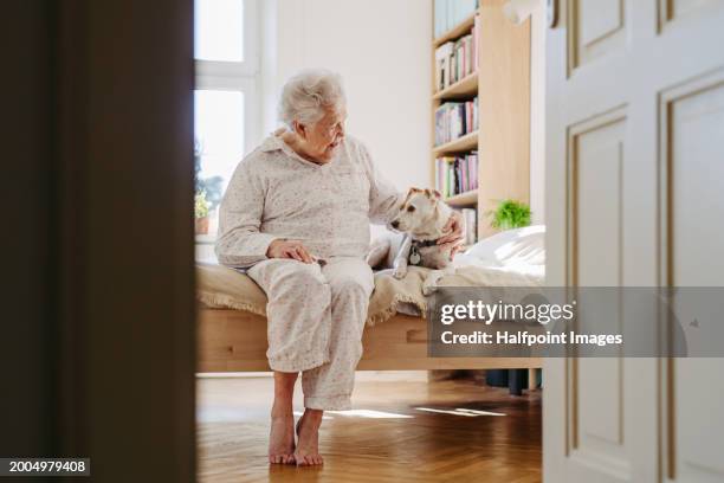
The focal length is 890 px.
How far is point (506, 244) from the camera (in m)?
3.611
